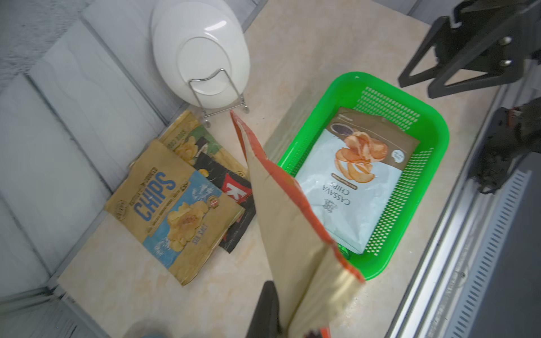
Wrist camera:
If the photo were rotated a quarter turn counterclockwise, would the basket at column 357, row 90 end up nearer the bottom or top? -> Top.
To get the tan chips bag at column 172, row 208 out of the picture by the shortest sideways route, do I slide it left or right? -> Left.
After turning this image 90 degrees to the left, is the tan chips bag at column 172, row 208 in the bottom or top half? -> Bottom.
